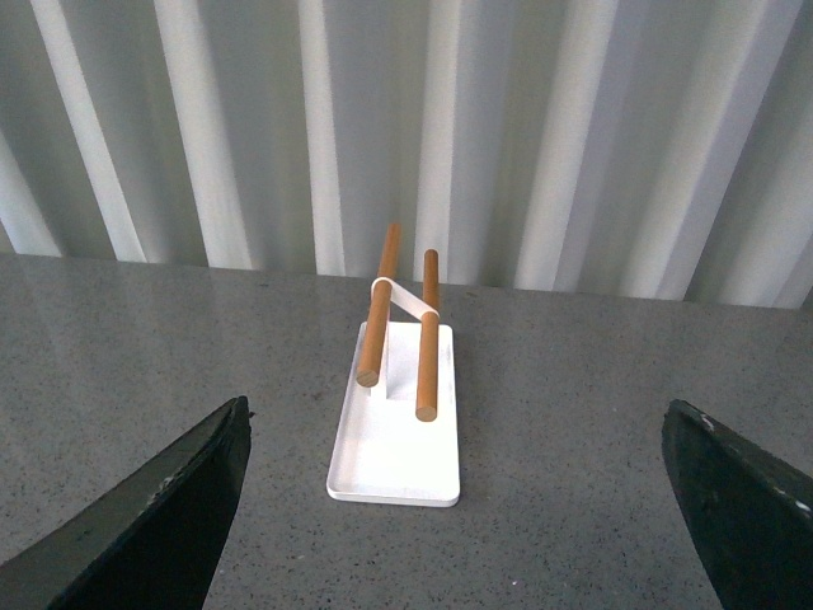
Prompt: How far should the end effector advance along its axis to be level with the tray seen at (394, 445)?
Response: 10.1 inches

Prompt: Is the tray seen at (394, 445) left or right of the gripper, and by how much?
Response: 0.8 inches to the left

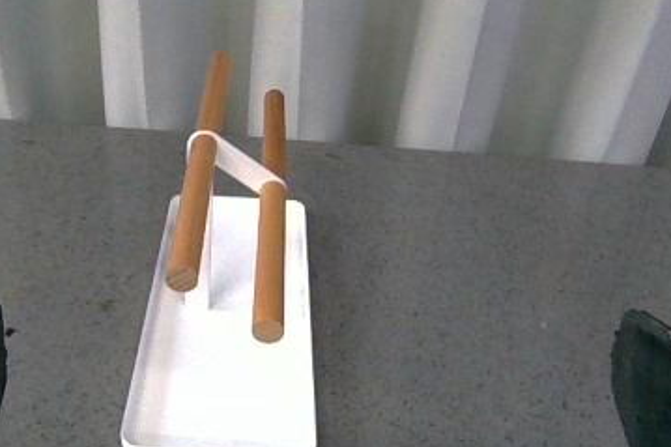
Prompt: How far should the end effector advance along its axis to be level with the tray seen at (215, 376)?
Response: 10.1 inches

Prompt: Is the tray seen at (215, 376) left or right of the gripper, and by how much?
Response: 0.8 inches to the left

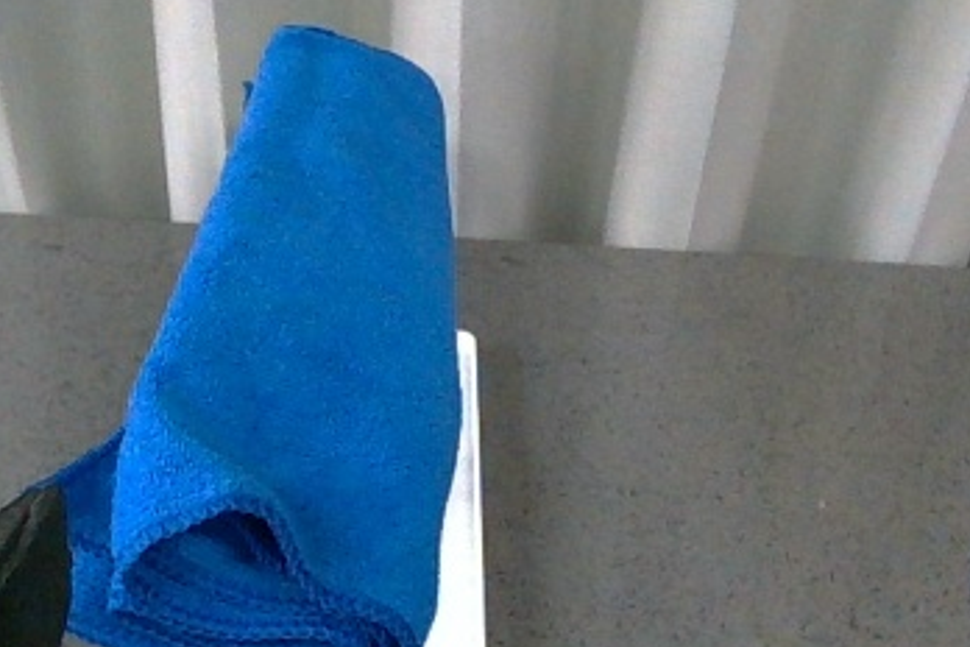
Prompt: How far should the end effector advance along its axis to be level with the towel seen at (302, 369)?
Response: 7.9 inches

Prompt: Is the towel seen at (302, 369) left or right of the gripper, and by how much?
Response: 1.6 inches to the left

